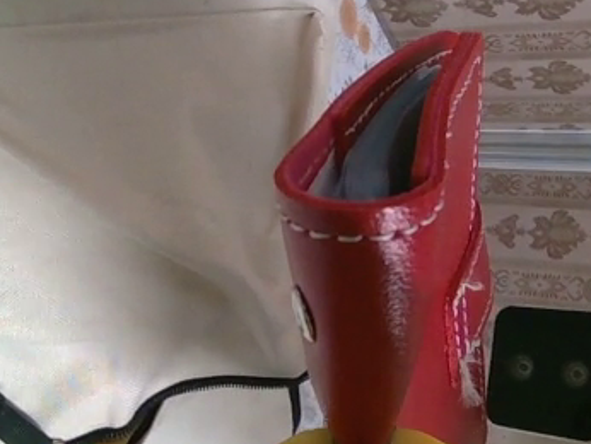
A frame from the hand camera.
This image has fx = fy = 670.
From the viewpoint of this photo, the black zip at column 137, row 420 is 26.7 cm away.
The depth of the red stitched case at column 385, row 292 is 7.1 cm.
The beige backpack at column 86, row 207 sits 24.2 cm from the camera.
The range from the camera to the point at column 521, row 417 is 20.5 cm.
Measured from the camera, the point at column 139, row 260 is 26.7 cm away.
Depth-wise, of the point at column 253, row 357 and the point at column 407, row 229, the nearer is the point at column 407, row 229.
The camera depth at the point at column 364, row 135 is 8.7 cm.
